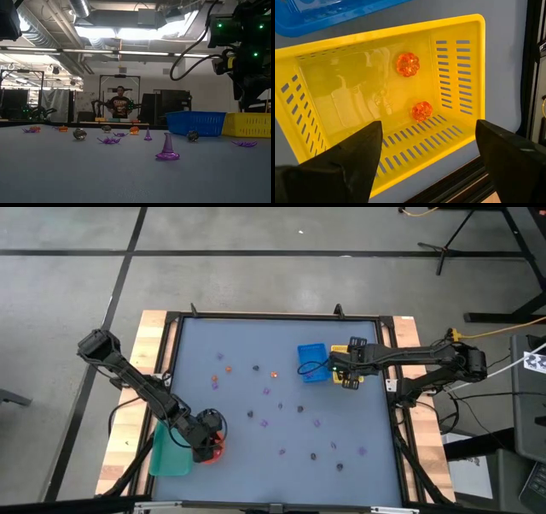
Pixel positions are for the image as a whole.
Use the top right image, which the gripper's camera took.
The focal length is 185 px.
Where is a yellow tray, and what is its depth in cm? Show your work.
Position in the image: (304, 84)
Endpoints: (282, 130), (484, 93)
Span in the image = sqrt((484 - 282)**2 + (130 - 93)**2) = 205 px
Real span ~ 15.5 cm
Distance = focal length * real span / span in the image = 185 * 15.5 / 205 = 14.0 cm
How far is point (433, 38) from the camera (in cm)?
18.4
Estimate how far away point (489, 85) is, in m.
0.25
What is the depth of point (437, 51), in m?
0.19
